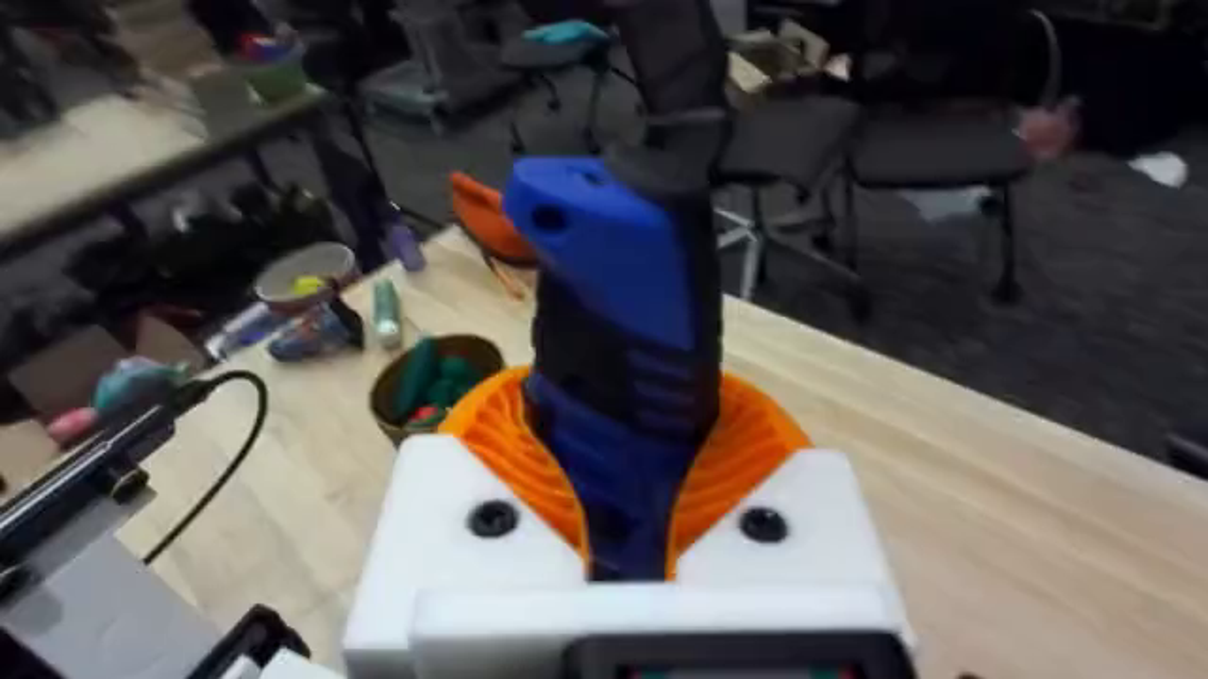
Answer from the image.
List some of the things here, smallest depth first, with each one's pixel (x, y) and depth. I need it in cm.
green toy vegetable: [442, 393]; 71.0 cm
green toy vegetable: [419, 372]; 71.0 cm
green toy vegetable: [457, 368]; 71.9 cm
round bowl: [478, 351]; 73.0 cm
green bottle: [387, 327]; 90.2 cm
purple bottle: [402, 244]; 103.9 cm
orange plastic object: [478, 208]; 104.8 cm
cardboard box: [61, 378]; 105.6 cm
round bowl: [274, 285]; 107.4 cm
black office chair: [678, 49]; 193.8 cm
black office chair: [929, 76]; 255.1 cm
cardboard box: [761, 59]; 348.3 cm
black office chair: [535, 61]; 356.7 cm

